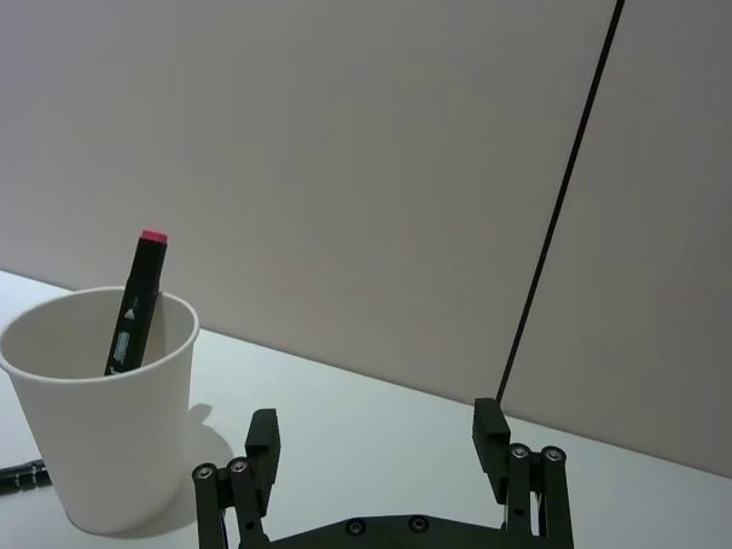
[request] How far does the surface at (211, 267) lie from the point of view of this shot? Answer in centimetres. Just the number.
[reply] 43.1
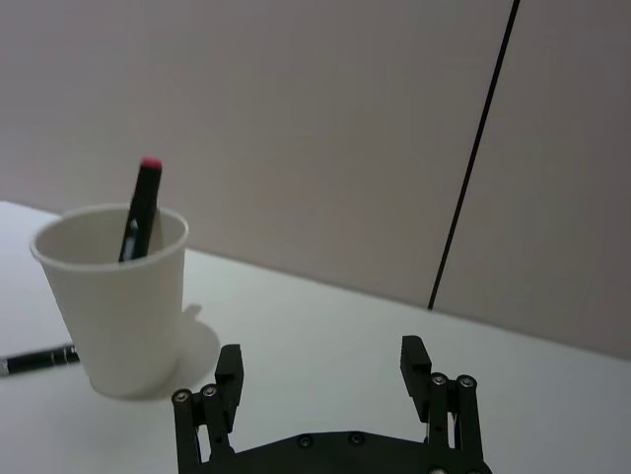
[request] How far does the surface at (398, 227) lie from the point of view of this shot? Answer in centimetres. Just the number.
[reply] 36.9
